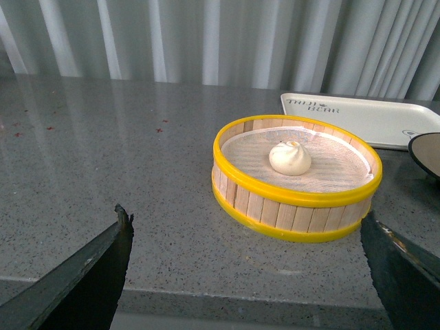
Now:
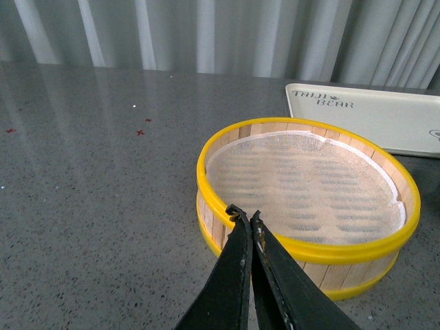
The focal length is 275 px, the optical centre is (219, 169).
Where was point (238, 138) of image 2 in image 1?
[244, 131]
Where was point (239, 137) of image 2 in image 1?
[244, 130]
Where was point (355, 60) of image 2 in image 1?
[341, 74]
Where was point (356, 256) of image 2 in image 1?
[332, 201]
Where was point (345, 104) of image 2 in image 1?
[332, 110]
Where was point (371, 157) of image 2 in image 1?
[349, 143]
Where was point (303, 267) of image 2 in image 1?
[295, 210]
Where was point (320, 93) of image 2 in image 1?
[311, 101]
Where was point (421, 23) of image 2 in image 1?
[395, 43]
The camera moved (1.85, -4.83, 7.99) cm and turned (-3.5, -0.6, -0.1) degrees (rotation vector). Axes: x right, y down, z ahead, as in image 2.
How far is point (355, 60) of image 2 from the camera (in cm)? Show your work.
Same point in image 1: (341, 74)
Lens distortion: small
Corrected for the turn = (341, 74) rotated by (3.5, 0.6, 0.1) degrees = (348, 54)
Parallax in x = 348 − 355 = -7 px, too small to triangulate
Depth ≈ 67.3 cm
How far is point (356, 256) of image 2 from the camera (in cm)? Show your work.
Same point in image 1: (332, 201)
Lens distortion: small
Corrected for the turn = (332, 201) rotated by (3.5, 0.6, 0.1) degrees = (335, 184)
Parallax in y = 184 − 256 = -72 px
Pixels from centre = 184 − 169 = 15 px
Depth = (focal length × move down − pixels from centre × move ahead) / parallax = (275 × (-4.83) − 15 × 7.99) / (-72) = (-1328.25 − 119.85) / (-72) = -1448.1 / (-72) = 20.1 cm
